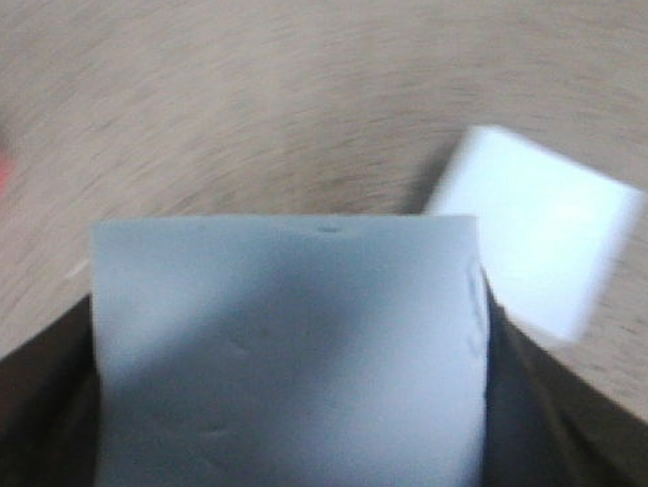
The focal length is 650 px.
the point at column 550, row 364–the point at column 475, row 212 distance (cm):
14
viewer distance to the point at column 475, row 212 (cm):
23
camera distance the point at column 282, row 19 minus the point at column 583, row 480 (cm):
24
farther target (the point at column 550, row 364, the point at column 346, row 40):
point at column 346, row 40
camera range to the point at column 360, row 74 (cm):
31
